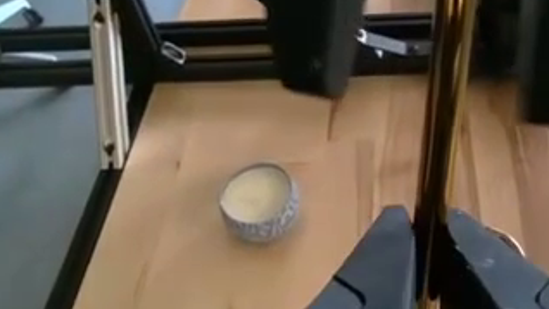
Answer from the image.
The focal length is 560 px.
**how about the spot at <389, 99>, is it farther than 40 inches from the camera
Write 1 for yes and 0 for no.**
0

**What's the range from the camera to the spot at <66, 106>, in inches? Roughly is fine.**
about 74 inches

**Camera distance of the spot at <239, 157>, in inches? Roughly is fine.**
about 21 inches

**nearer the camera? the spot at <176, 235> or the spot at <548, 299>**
the spot at <548, 299>

